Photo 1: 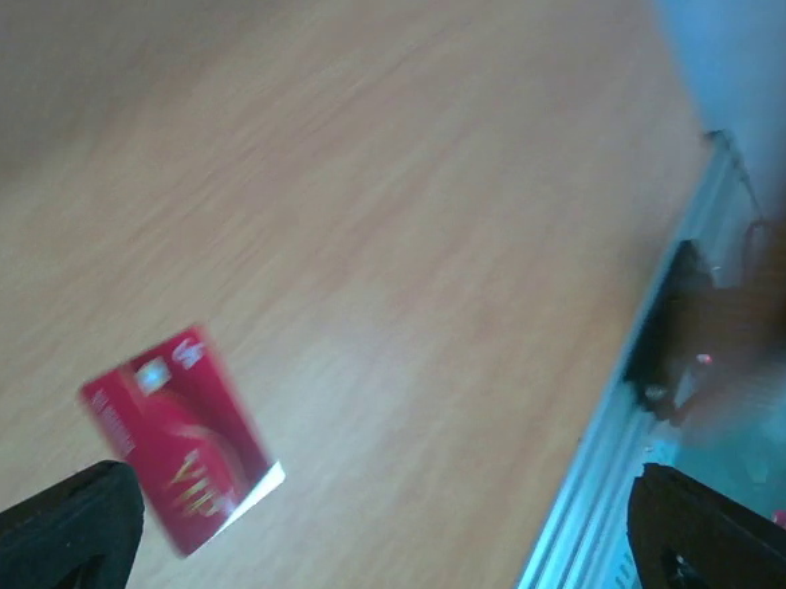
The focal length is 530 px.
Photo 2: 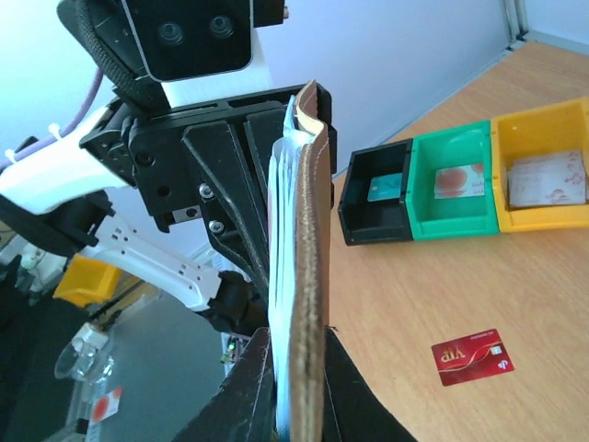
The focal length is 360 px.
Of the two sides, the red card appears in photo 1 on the left.
